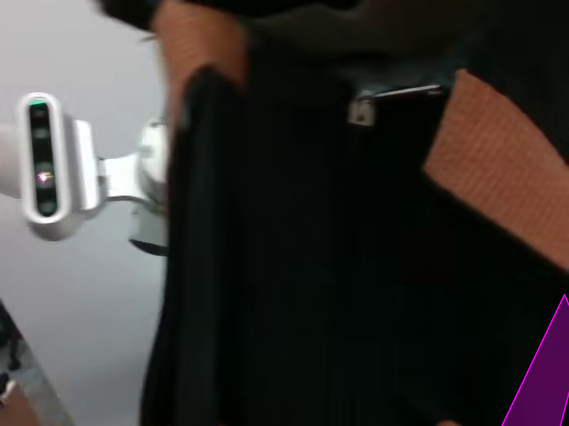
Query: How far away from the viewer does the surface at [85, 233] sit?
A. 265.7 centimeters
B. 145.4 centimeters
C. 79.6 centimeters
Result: C
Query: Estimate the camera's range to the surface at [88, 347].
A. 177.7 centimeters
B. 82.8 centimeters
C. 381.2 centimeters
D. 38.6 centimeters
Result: B
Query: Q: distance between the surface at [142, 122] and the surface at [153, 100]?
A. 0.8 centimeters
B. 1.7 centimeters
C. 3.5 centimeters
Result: C
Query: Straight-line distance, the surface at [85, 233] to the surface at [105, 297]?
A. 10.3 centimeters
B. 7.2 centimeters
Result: A
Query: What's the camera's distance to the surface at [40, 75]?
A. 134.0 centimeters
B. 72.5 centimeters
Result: B
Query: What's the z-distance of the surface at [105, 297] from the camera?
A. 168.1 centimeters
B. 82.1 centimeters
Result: B
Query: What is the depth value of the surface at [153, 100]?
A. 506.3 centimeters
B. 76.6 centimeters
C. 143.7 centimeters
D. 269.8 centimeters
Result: B
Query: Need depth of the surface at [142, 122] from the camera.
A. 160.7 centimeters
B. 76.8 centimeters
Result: B
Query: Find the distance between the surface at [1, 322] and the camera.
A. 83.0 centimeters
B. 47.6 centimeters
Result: A
